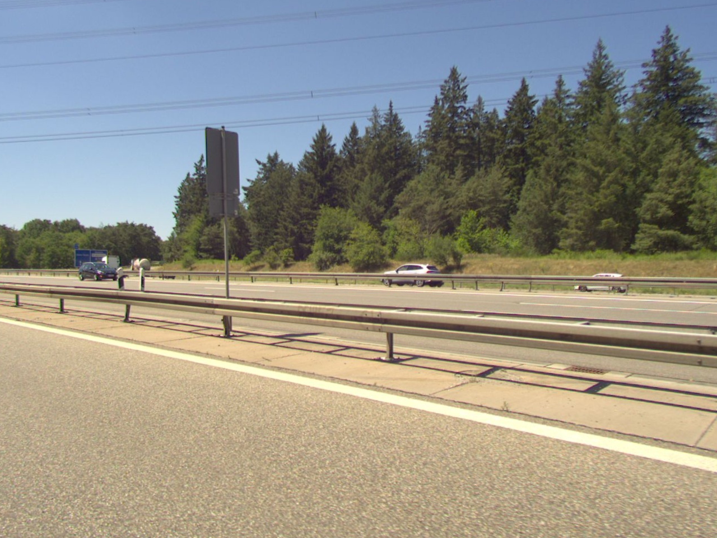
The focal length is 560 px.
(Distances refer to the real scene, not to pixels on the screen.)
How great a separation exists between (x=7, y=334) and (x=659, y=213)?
6885 centimetres

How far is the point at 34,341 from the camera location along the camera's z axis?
33.5ft

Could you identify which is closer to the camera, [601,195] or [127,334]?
[127,334]

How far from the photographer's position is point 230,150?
1090 cm

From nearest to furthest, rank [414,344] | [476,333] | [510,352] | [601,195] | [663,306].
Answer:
[476,333]
[510,352]
[414,344]
[663,306]
[601,195]

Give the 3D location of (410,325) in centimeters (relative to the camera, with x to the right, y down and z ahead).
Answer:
(67, 73, 753)

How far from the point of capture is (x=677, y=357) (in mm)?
5681

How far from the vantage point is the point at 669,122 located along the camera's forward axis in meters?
83.6

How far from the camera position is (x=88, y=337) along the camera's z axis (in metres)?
10.8

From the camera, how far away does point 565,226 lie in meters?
80.6

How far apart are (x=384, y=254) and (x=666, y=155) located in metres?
36.2

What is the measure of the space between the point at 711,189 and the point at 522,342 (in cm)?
7011

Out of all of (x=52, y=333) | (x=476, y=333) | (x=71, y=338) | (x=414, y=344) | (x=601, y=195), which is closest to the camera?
(x=476, y=333)

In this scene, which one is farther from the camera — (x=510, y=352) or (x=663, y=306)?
(x=663, y=306)

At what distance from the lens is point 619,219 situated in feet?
232

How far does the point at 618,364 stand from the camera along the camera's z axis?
8.15 m

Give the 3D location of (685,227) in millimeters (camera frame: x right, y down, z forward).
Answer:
(36837, -4620, 66997)

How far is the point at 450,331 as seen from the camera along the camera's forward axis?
7.24 metres

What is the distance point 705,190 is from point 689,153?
451 cm

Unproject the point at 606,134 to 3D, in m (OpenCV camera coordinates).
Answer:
(31.76, -16.85, 75.01)

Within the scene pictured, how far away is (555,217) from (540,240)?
409 centimetres

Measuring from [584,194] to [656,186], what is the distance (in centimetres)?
803

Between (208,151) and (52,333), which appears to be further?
(52,333)
